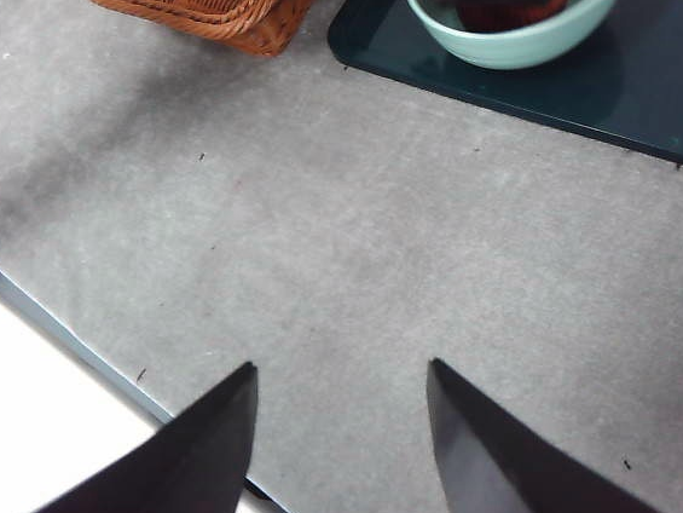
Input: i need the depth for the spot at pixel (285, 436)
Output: It's 0.301 meters away.
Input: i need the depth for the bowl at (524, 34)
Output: It's 0.266 meters away.
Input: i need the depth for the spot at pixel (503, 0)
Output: It's 0.291 meters away.
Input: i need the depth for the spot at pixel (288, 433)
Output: It's 0.301 meters away.
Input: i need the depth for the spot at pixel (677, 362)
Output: It's 0.250 meters away.
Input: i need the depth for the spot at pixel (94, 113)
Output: It's 0.460 meters away.
